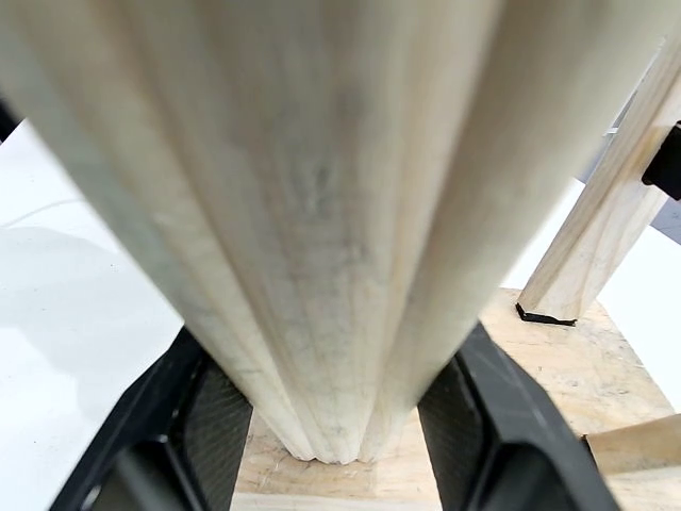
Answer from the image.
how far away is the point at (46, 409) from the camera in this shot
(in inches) Roughly 6.4 inches.
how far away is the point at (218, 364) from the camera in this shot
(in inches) Close to 2.5 inches.
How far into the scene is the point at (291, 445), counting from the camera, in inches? It's 3.7 inches away.
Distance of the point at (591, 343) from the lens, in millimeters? About 202 millimeters from the camera.
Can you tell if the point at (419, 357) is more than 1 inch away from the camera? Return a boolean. true
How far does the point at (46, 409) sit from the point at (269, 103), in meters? I'd say 0.209 meters.
